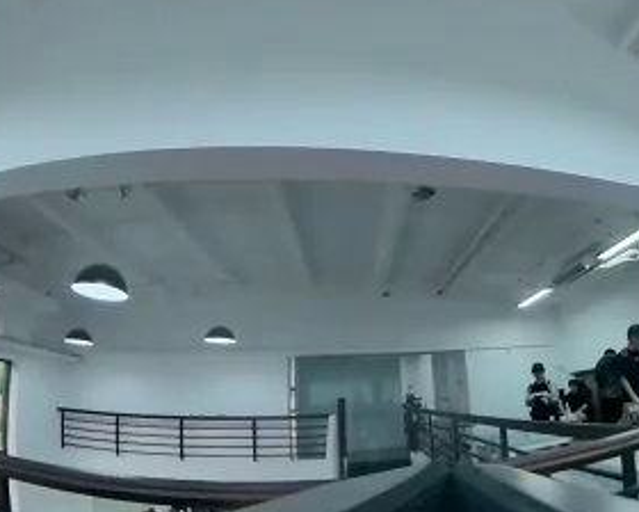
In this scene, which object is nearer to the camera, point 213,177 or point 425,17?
point 213,177

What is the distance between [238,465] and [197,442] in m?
0.916

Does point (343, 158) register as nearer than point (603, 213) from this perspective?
Yes

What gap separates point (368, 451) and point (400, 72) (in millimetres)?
6476

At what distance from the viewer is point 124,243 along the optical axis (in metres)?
5.551

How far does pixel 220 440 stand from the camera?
6.425 meters

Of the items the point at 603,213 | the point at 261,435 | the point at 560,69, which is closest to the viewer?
the point at 560,69

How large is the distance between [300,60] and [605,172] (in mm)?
1588

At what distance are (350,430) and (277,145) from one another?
244.79 inches

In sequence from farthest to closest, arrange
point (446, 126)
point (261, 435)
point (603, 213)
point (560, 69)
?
1. point (261, 435)
2. point (603, 213)
3. point (560, 69)
4. point (446, 126)

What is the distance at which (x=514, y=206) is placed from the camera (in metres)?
3.957

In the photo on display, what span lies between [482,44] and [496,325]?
5567 millimetres

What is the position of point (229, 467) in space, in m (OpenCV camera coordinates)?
(-1.956, 3.946, 6.212)

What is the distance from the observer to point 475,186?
145.7 cm

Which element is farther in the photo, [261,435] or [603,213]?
[261,435]

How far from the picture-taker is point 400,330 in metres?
6.324

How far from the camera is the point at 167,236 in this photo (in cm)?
536.0

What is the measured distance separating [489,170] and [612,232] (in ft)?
15.015

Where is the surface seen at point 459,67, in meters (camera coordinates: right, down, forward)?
(0.662, -1.008, 1.600)

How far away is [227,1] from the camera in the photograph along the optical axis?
1905 mm

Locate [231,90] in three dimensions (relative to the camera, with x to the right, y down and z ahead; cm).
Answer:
(-41.8, -73.1, 156.0)

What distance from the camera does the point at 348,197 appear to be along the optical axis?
445.1 cm

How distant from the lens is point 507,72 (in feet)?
5.230
